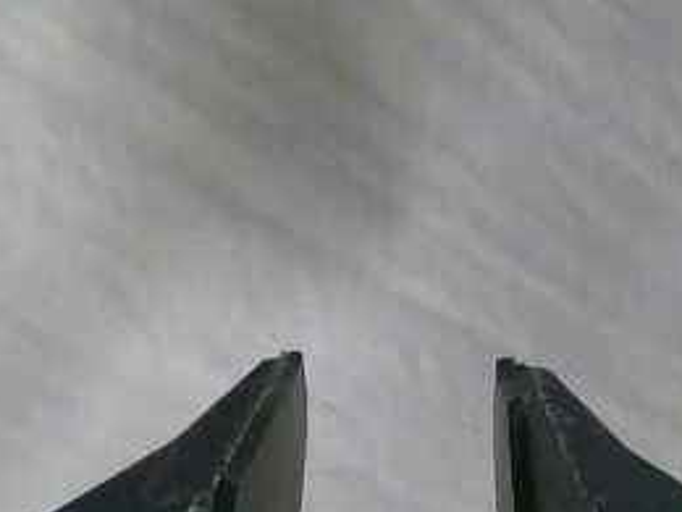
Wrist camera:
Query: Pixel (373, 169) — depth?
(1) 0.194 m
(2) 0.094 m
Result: 1
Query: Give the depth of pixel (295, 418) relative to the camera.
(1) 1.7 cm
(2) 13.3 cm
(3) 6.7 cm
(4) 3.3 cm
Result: 2
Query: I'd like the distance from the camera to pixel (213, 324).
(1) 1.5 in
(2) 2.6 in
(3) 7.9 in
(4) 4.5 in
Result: 3
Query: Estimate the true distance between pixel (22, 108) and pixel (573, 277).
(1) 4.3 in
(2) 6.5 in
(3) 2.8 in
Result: 1
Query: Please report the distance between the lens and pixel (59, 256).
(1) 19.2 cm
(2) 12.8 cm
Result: 1
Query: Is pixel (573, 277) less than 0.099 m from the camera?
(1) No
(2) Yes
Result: 1
